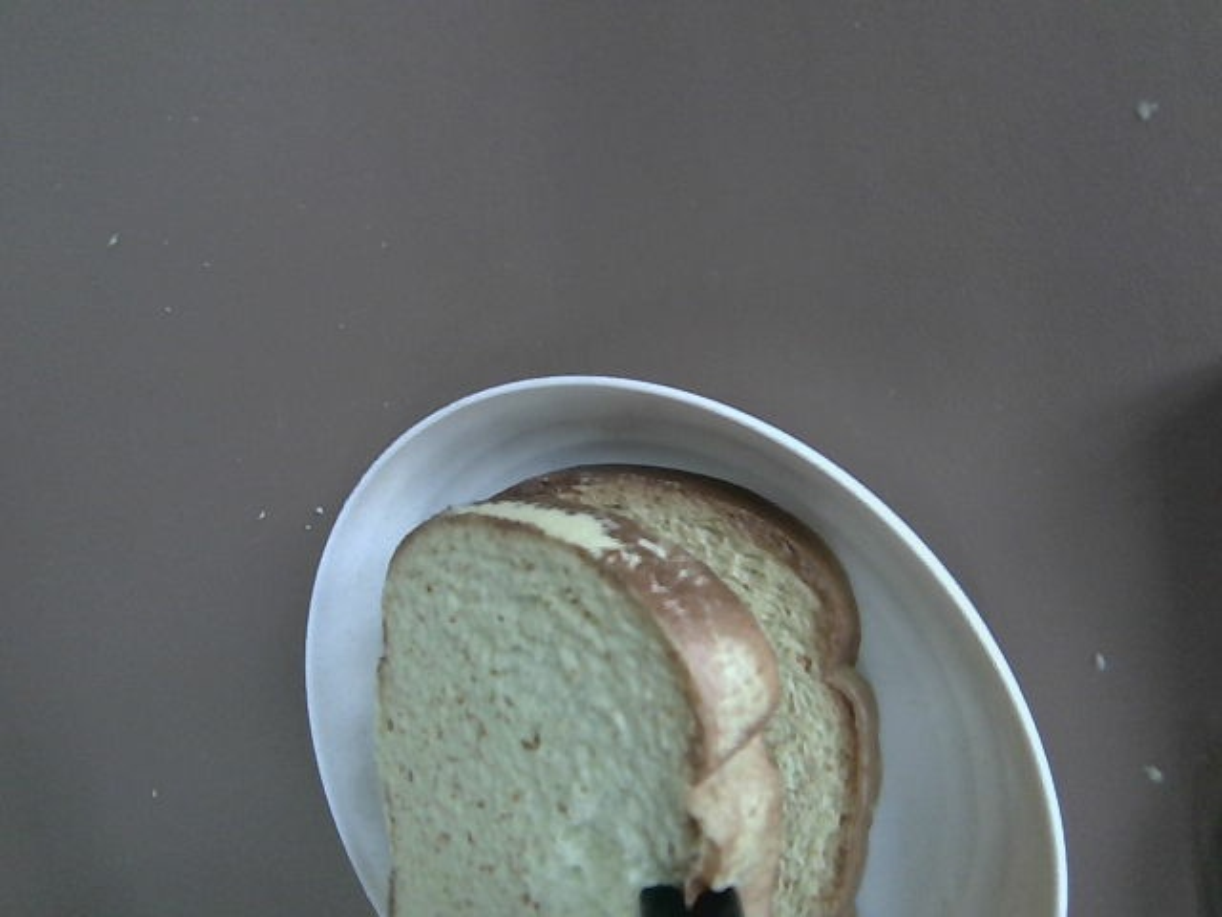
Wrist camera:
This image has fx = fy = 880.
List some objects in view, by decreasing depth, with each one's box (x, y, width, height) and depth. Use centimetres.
- bread slice: [508, 466, 370, 451], 19.1 cm
- white bowl: [306, 376, 761, 541], 19.0 cm
- bread slice: [376, 501, 405, 416], 14.6 cm

